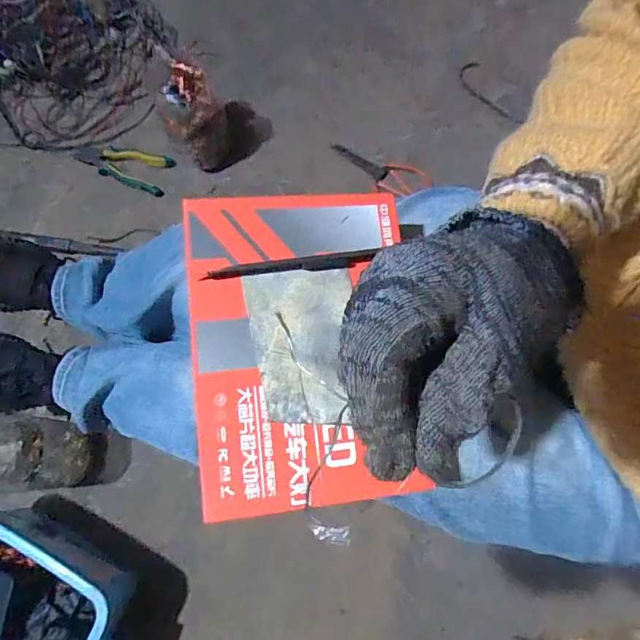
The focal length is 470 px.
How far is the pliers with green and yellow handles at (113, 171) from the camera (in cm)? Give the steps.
Endpoints: (71, 156), (162, 190)
Real span ≈ 17.6 cm
Apparent span = √((162 - 71)² + (190 - 156)²) = 97 px
Depth = focal length · real span / apparent span = 470 · 17.6 / 97 = 85.3 cm
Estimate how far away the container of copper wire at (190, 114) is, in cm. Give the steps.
Endpoints: (167, 71), (229, 164)
Real span ≈ 18.4 cm
Apparent span = √((229 - 167)² + (164 - 71)²) = 112 px
Depth = focal length · real span / apparent span = 470 · 18.4 / 112 = 77.2 cm
